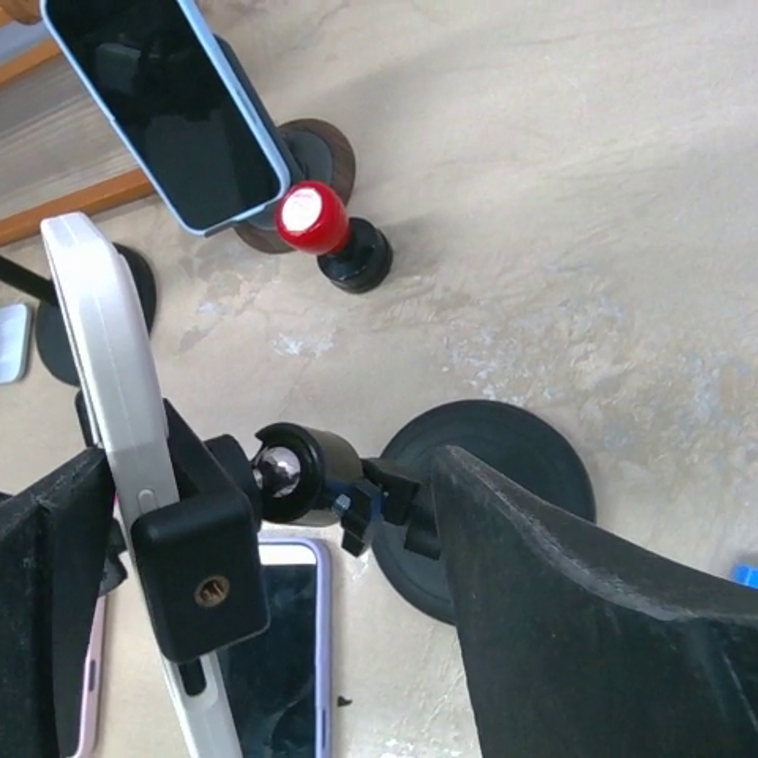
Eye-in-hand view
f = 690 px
1. To hold on to the phone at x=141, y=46 with a single half-width crop, which side should I cut away, left or right? Answer in JSON.
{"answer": "right"}
2. Turn the photo upside down with a half-turn. Is the phone then to the left or right of the red knob? Answer in JSON.
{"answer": "right"}
3. With y growing downward, would a filter keeping objects whose y is smaller than the y of the phone keep the red knob? Answer in JSON.
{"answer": "no"}
